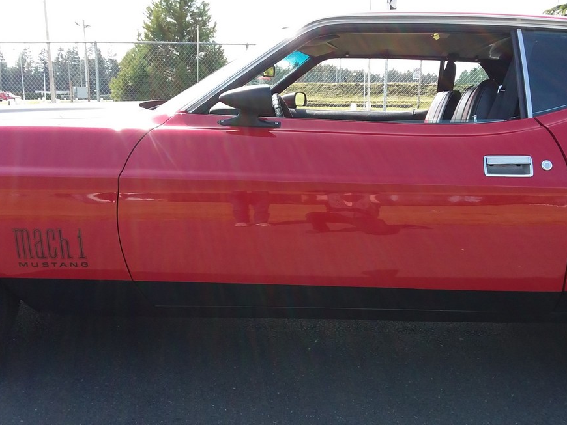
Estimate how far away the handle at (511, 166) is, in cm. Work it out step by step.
Edge pixels: (483, 166), (533, 166)
Real size ≈ 14.4 cm
Size in the image = 533 - 483 = 50 px
Focal length ≈ 520 px
Depth = focal length * real size / size in the image = 520 * 14.4 / 50 = 149.8 cm
